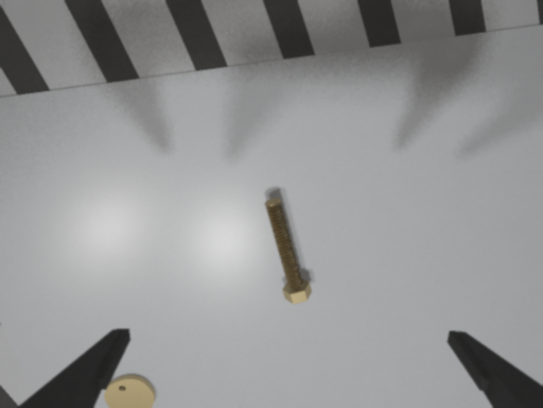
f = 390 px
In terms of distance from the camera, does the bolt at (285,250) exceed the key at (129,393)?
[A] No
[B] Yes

A

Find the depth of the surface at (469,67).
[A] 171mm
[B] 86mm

A

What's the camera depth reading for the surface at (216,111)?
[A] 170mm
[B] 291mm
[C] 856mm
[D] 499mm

A

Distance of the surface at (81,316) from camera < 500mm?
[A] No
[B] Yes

B

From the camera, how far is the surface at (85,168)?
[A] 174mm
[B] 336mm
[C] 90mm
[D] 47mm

A

